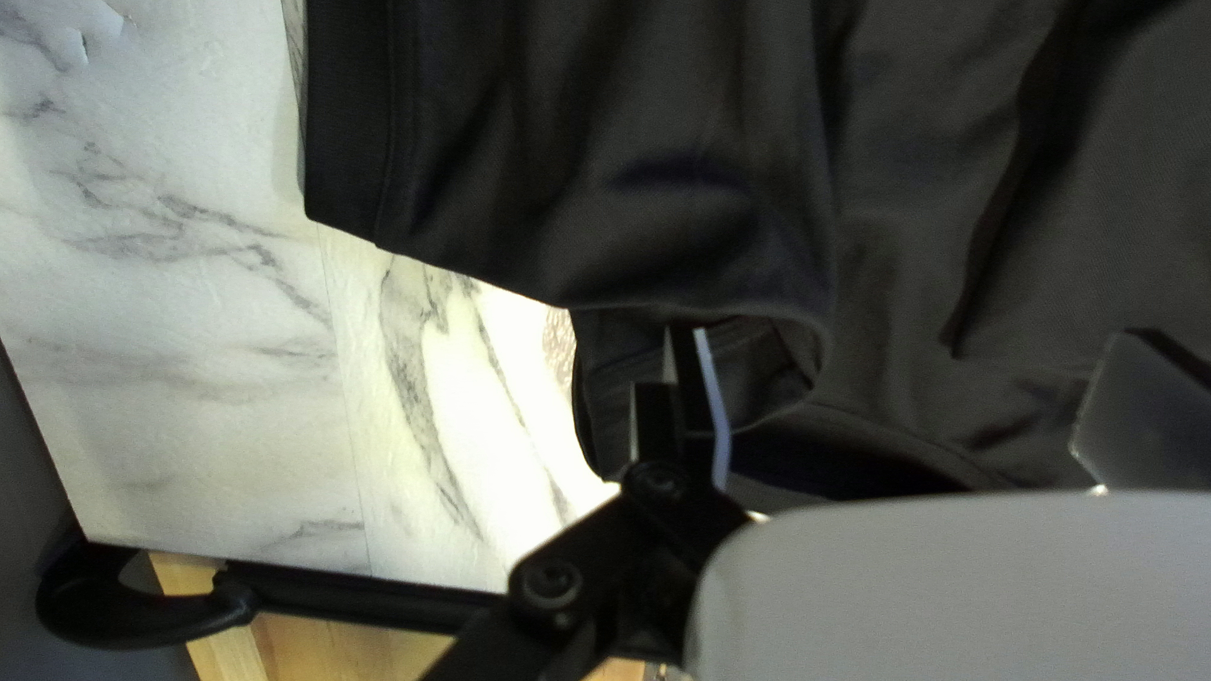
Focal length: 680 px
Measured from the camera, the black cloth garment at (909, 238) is 21.9 cm away.
